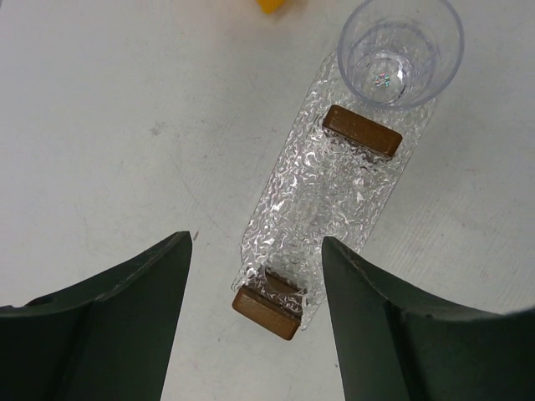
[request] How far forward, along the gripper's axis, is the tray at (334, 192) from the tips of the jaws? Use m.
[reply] 0.14 m ahead.
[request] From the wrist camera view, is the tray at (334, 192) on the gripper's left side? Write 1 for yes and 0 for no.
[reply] 0
